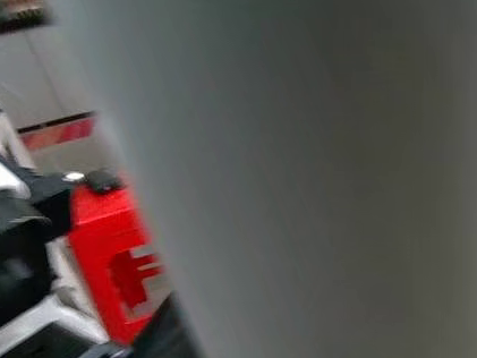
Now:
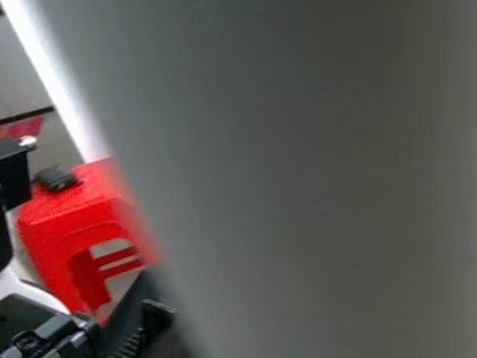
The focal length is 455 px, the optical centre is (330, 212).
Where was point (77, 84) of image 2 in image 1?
moved
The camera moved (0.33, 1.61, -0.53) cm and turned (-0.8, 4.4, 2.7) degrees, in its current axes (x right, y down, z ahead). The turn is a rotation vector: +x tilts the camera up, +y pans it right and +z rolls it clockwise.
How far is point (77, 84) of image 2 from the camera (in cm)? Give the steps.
In image 1: it moved, so can't triangulate
Depth ≈ 5.0 cm
